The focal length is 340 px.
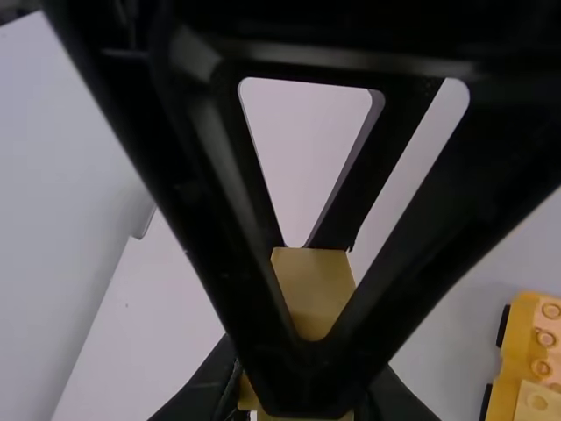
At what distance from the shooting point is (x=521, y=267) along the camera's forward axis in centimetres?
22.2

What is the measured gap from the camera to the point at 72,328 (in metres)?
0.446

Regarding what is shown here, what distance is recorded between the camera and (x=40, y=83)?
14.56 inches

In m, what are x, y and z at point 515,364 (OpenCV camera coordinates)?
(0.128, 0.085, 0.191)

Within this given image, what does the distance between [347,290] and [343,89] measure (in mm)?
309

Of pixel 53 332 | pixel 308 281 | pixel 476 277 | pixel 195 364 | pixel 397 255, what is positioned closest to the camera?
pixel 397 255

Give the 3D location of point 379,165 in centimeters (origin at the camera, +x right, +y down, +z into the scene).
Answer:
(2.3, -1.2, 8.7)

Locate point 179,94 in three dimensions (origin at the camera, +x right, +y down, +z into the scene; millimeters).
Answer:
(-11, -12, 34)

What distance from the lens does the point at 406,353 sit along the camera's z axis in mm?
241

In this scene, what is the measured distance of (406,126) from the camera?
0.084 m

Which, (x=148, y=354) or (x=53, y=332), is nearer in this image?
(x=148, y=354)

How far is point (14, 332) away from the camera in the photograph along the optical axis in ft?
1.299

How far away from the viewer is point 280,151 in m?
0.361

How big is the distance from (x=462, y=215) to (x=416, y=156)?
25.9 cm

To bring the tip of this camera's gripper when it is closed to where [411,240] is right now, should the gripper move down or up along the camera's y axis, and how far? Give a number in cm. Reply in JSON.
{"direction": "up", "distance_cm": 3.1}

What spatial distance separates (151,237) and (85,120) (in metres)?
0.161

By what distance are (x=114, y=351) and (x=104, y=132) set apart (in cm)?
26.8

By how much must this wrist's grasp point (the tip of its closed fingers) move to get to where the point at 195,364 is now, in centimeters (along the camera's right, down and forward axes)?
(-9.1, 11.3, 23.8)

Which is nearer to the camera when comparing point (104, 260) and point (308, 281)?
point (308, 281)

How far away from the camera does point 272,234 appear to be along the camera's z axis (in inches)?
3.73

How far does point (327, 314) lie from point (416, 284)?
0.020 m

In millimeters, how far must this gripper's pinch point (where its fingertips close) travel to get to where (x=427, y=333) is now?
180

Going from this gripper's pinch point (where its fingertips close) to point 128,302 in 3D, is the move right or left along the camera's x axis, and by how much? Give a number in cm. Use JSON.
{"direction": "left", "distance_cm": 19.4}

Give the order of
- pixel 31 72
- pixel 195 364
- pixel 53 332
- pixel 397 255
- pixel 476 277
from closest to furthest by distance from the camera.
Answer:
pixel 397 255, pixel 476 277, pixel 195 364, pixel 31 72, pixel 53 332

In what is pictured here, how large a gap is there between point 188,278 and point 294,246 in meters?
0.135

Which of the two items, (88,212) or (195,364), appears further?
(88,212)

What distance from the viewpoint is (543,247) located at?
21.9 centimetres
